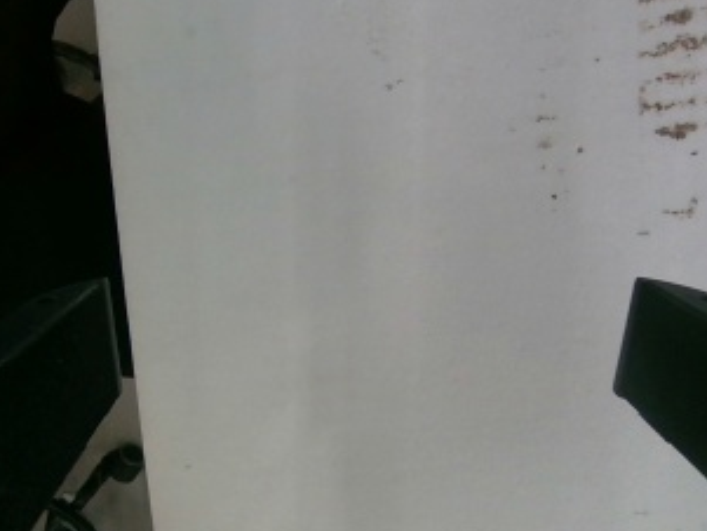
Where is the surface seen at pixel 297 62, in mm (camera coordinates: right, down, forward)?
(-24, -85, 211)

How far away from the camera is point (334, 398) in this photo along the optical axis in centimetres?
22.7

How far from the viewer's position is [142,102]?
0.690ft

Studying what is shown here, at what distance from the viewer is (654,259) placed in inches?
8.88

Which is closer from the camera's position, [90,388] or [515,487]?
[90,388]

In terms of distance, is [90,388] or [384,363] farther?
[384,363]

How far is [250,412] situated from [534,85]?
0.186m

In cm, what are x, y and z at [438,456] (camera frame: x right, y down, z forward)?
(3.8, 8.6, 23.2)

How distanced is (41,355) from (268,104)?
16.6 cm

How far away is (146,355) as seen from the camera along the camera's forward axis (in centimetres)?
22.2

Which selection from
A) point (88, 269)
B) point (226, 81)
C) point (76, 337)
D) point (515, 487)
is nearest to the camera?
point (76, 337)

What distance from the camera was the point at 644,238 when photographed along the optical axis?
22.4 centimetres

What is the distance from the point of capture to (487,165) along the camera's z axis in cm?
21.9

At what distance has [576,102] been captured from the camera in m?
0.217

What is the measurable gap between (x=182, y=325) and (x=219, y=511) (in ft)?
0.291

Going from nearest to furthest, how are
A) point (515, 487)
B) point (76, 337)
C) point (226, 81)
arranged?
1. point (76, 337)
2. point (226, 81)
3. point (515, 487)

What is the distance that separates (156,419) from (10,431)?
0.177m

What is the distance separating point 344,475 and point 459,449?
2.09 inches

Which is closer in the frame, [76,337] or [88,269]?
[76,337]

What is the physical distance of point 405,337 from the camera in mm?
225

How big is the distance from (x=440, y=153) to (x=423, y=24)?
0.174ft

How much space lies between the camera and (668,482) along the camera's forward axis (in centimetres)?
23.6

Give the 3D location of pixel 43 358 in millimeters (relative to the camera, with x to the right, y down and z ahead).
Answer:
(-44, 13, 68)
